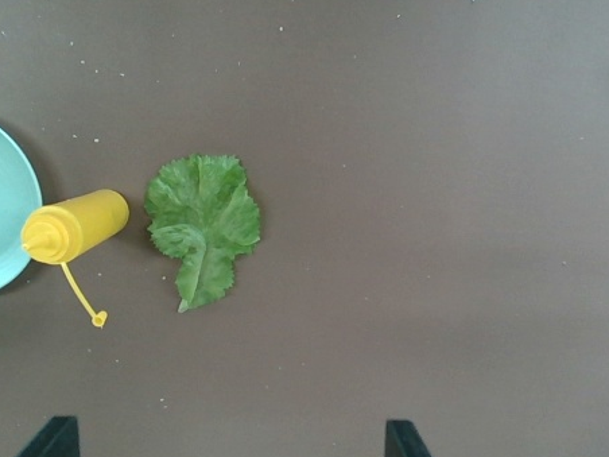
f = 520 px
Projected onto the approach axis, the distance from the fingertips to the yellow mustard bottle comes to 24.2 centimetres.
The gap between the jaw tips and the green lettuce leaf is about 38.7 centimetres.
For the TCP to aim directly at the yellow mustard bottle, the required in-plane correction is 14.9 centimetres to the left and 4.0 centimetres up.
